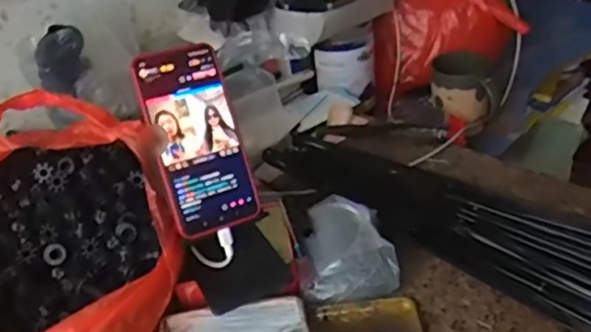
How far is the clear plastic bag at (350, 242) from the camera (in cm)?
61.0
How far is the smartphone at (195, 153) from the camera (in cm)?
53.7
